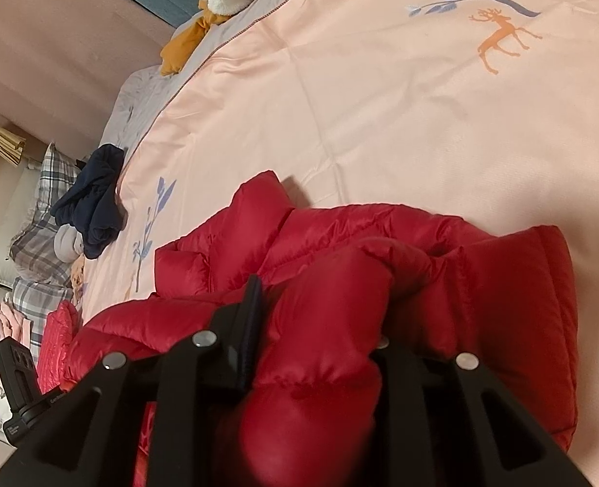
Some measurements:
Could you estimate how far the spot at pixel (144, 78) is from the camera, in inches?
40

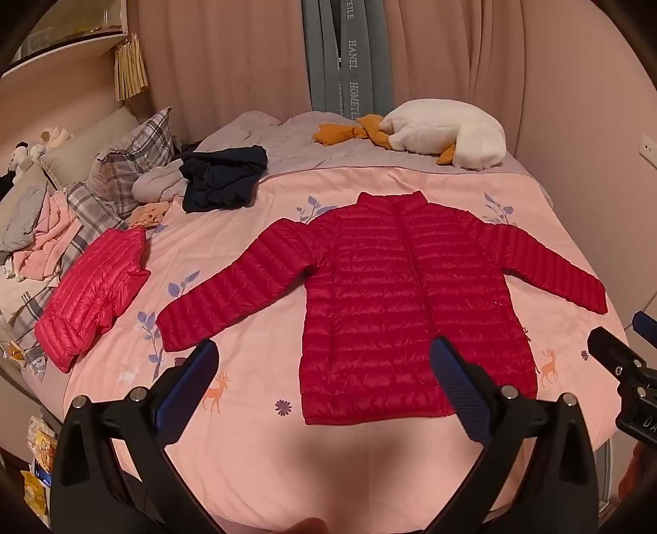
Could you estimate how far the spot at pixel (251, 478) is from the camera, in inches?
10

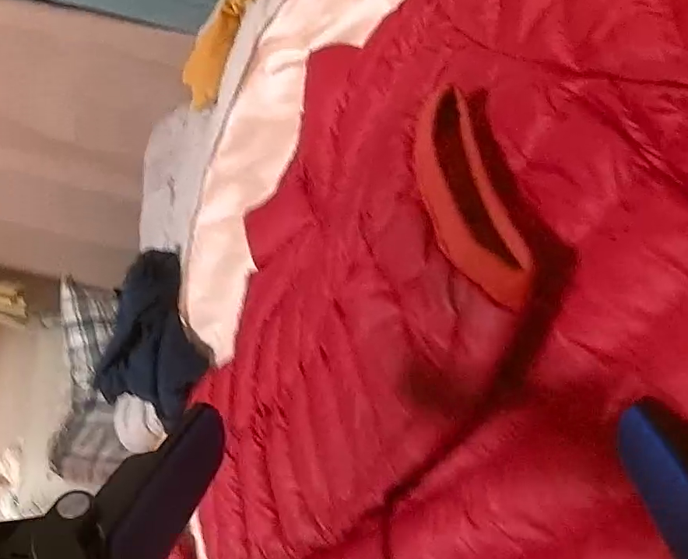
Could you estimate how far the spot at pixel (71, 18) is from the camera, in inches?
37

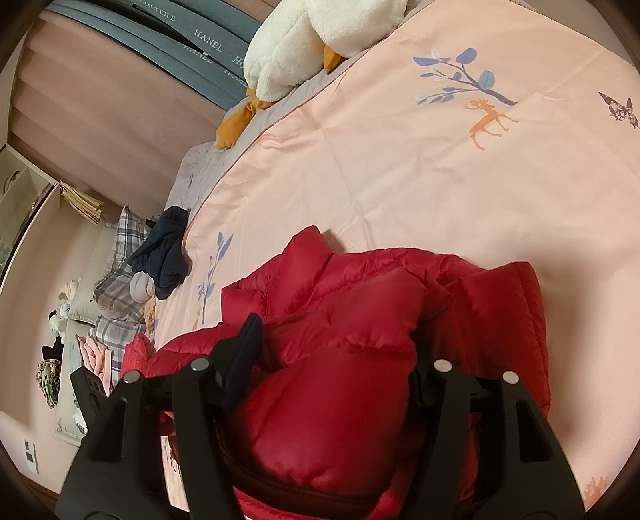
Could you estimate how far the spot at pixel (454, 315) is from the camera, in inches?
4

